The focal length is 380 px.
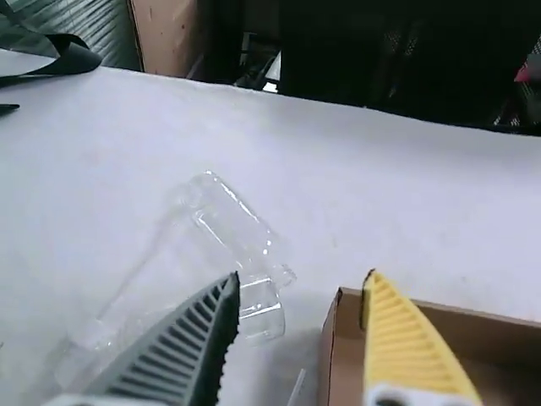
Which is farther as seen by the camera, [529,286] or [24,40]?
[24,40]

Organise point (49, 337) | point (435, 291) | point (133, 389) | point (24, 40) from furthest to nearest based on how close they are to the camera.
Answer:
1. point (24, 40)
2. point (435, 291)
3. point (49, 337)
4. point (133, 389)

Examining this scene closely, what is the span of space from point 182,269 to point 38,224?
0.389ft

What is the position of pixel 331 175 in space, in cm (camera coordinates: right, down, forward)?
(5.8, -2.7, 36.3)

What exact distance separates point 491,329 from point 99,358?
0.235 metres

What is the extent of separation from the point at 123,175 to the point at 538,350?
33.2cm

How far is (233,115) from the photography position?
41.1cm

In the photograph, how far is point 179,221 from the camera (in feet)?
1.012

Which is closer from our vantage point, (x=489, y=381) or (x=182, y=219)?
(x=489, y=381)

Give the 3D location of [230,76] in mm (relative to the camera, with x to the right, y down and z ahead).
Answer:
(-168, -520, 1560)

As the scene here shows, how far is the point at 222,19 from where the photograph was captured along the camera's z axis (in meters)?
1.358

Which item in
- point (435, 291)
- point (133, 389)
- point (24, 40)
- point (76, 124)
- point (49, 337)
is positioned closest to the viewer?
point (133, 389)

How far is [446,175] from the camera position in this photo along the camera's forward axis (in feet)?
1.246

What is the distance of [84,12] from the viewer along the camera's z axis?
821 mm

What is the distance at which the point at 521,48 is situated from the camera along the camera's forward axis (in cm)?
44.4

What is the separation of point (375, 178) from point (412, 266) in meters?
0.099

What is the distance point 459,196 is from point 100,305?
319 millimetres

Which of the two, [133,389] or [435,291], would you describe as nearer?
[133,389]

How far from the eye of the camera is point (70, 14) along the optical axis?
2.574 feet

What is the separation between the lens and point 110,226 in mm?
299

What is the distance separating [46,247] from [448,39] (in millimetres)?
470

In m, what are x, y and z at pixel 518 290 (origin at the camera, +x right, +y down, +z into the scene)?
(0.192, 0.067, 0.297)

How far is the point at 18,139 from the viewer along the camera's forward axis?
0.354 metres
